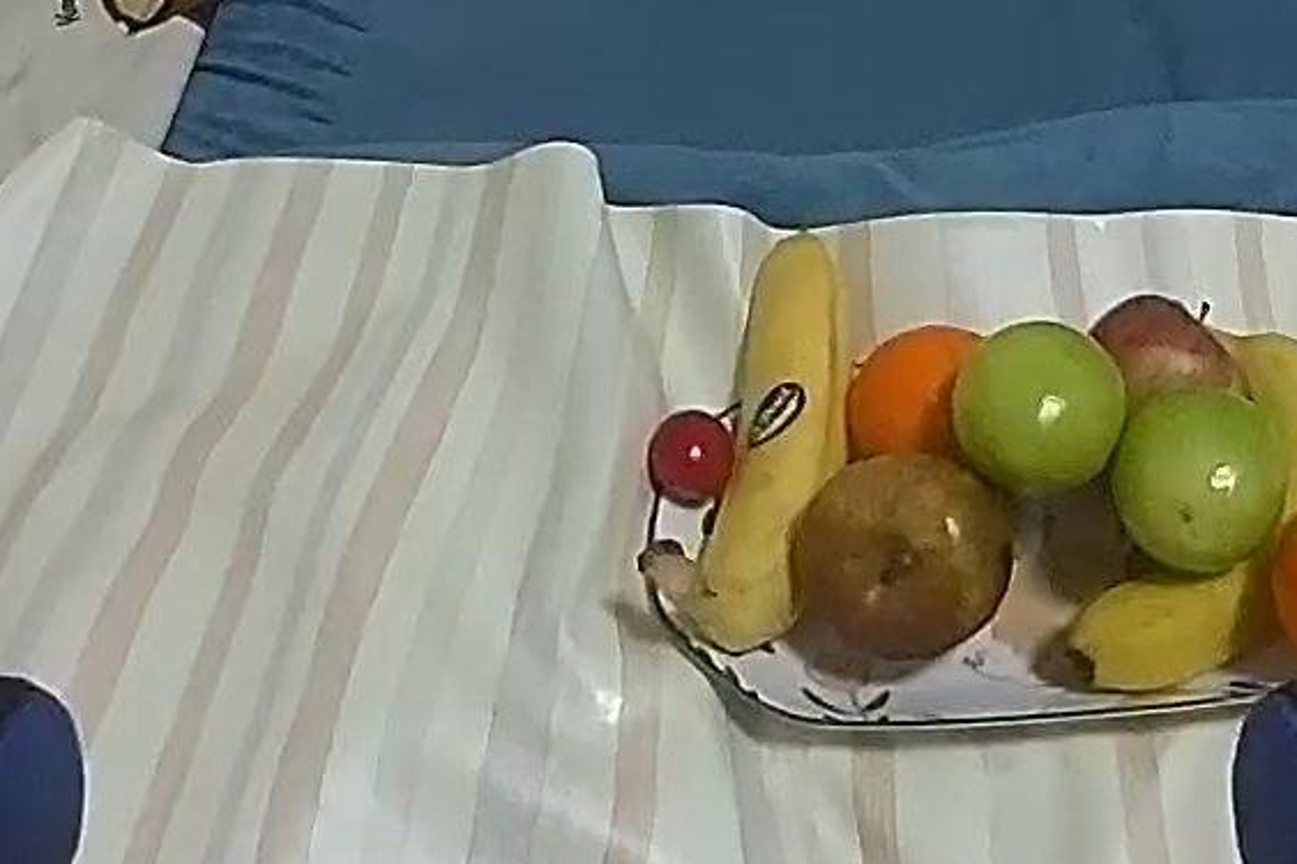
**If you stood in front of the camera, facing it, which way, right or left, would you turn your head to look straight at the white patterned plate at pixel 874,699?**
Left

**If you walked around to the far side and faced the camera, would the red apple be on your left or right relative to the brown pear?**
Left

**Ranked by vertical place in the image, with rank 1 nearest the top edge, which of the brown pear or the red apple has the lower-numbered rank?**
The red apple

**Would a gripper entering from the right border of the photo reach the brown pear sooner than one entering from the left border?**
Yes

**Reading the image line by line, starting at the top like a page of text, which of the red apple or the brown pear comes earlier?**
The red apple

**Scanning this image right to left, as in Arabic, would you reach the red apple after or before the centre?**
Before

